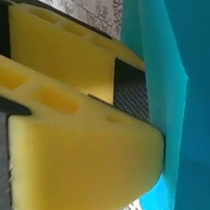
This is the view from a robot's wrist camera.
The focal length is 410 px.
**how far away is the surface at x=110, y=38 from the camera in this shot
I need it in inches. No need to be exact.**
About 6 in.

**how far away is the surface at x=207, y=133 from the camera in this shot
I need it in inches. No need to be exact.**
About 4 in.

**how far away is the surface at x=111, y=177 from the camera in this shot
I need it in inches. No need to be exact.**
About 4 in.

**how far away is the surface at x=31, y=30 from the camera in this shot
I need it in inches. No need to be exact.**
About 6 in.

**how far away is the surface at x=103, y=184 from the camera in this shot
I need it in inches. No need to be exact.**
About 4 in.

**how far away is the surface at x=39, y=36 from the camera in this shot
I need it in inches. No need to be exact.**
About 6 in.

